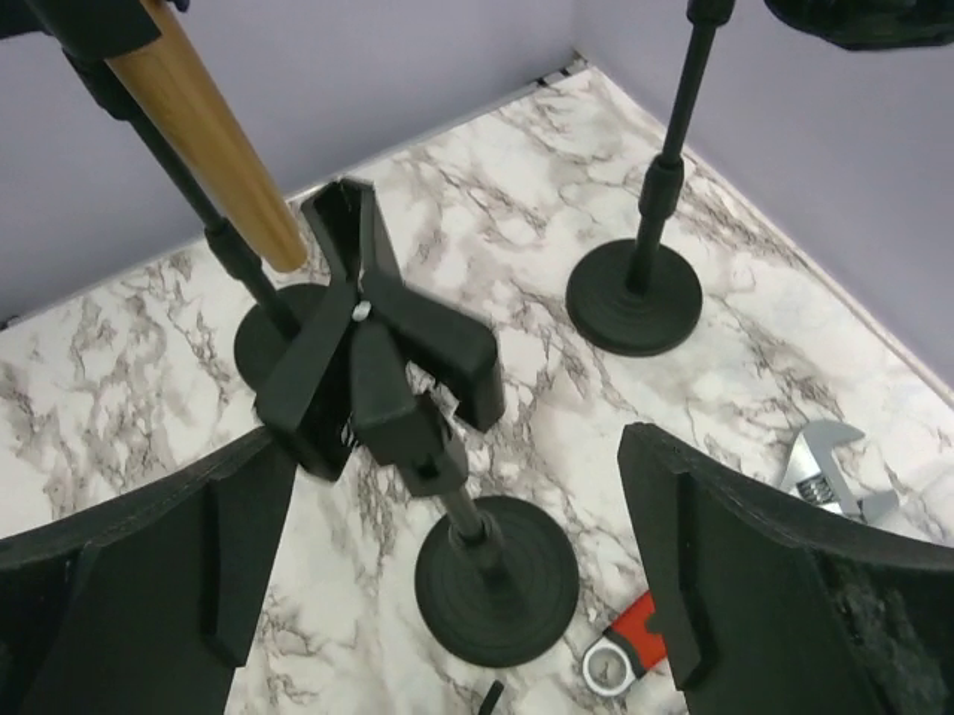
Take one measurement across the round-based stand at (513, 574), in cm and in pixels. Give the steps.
Physical size ≈ 10.7 cm
Edge pixels: (425, 621), (570, 545)
Apparent size = √((570 - 425)² + (621 - 545)²) = 164 px
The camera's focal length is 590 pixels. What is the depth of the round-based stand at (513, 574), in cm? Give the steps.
Depth = focal length · physical size / apparent size = 590 · 10.7 / 164 = 38.5 cm
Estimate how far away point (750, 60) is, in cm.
46.3
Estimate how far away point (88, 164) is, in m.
0.51
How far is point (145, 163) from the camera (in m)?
0.53
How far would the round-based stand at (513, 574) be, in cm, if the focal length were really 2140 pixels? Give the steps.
Depth = focal length · physical size / apparent size = 2140 · 10.7 / 164 = 139.6 cm
